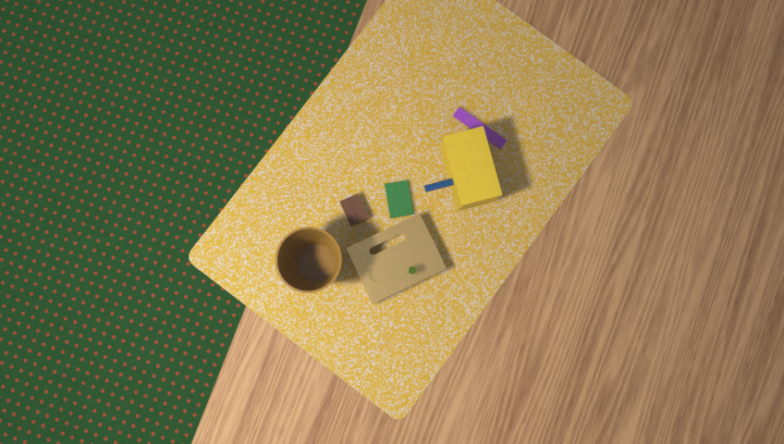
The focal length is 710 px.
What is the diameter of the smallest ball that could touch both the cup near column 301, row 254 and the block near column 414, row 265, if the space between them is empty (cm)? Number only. 1.4
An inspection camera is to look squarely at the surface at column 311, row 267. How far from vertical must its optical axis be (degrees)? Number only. 0
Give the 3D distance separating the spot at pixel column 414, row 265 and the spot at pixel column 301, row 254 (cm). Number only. 16.3
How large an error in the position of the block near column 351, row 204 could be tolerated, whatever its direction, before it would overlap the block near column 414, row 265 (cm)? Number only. 2.6
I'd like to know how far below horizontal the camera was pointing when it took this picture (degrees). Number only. 84
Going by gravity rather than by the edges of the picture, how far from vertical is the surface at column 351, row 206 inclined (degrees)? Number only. 90
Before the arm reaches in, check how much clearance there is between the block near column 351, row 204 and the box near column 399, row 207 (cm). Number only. 3.0
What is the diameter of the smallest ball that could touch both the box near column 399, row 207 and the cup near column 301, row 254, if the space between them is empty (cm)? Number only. 9.2
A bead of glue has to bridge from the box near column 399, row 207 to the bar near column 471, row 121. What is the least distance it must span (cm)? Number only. 11.6
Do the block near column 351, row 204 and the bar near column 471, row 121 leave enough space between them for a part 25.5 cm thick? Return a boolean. False
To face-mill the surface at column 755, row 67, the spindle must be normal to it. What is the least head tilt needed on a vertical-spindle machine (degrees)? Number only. 0
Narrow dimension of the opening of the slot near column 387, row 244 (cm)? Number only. 1.1
